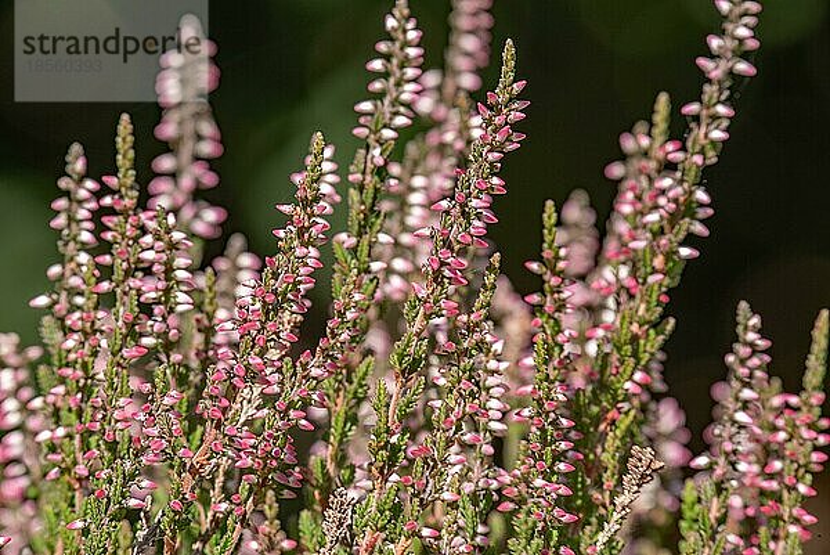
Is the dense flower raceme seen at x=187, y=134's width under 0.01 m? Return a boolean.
false

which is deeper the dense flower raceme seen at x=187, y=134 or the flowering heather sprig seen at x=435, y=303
The dense flower raceme is the more distant one.

